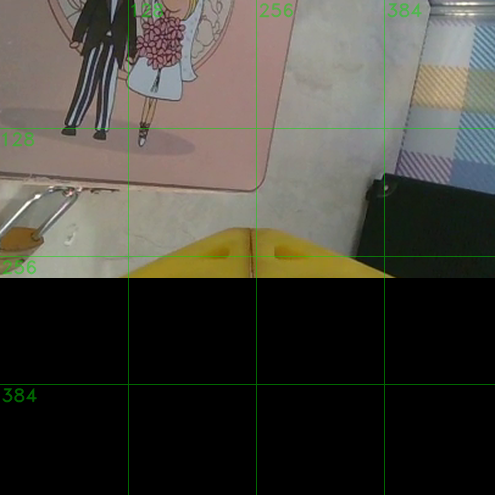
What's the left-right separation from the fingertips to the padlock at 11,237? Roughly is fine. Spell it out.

left one hundred sixteen millimetres

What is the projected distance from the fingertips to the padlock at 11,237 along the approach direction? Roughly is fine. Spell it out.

one hundred five millimetres

